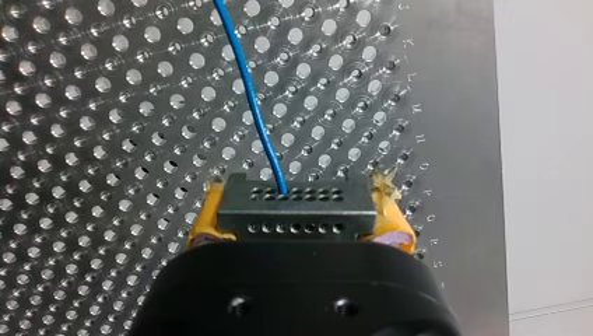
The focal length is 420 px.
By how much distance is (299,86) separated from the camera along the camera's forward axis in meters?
0.272

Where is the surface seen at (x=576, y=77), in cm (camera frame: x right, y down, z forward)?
(54.2, -19.8, 82.0)

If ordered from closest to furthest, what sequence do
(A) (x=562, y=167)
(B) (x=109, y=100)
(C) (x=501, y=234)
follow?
(B) (x=109, y=100) < (C) (x=501, y=234) < (A) (x=562, y=167)

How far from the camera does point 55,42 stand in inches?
9.83

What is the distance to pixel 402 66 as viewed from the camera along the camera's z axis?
0.915 ft

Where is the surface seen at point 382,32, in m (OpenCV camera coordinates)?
(0.054, -0.094, 0.271)

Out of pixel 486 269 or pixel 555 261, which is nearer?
pixel 486 269

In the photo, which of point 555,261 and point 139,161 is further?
point 555,261

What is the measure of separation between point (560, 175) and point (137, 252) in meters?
0.918

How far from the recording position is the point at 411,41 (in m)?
0.273

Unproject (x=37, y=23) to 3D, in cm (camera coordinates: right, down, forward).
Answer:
(-15.2, -9.1, 24.6)

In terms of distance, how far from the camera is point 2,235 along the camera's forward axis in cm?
30.3

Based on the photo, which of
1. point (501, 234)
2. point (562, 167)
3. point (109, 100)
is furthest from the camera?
point (562, 167)

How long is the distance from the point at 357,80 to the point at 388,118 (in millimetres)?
36

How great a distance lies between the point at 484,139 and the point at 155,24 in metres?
0.233

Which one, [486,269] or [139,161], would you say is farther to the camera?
[486,269]

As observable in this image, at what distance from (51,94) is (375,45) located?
206 mm

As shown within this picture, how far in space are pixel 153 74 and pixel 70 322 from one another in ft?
0.710

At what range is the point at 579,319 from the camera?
3.700 ft

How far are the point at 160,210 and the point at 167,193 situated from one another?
14mm

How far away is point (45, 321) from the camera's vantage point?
1.106 feet

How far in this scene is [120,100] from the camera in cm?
26.5

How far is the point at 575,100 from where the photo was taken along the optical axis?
2.767ft
